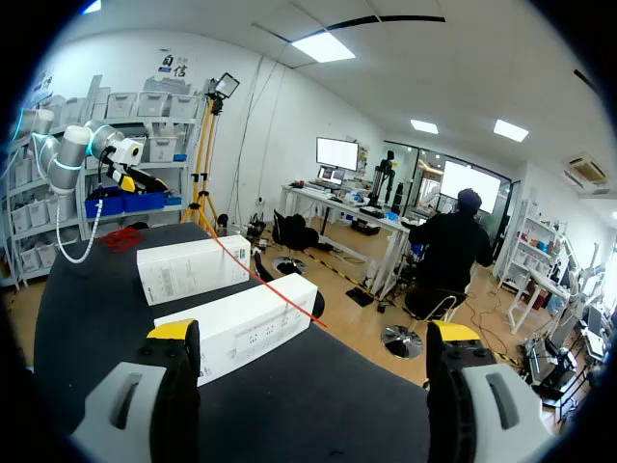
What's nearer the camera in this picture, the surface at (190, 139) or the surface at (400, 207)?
the surface at (190, 139)
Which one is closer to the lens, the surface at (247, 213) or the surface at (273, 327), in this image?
the surface at (273, 327)
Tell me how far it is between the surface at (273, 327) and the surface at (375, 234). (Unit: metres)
3.93 metres
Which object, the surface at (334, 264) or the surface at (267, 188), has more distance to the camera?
the surface at (267, 188)
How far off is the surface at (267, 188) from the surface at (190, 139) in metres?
1.52 metres
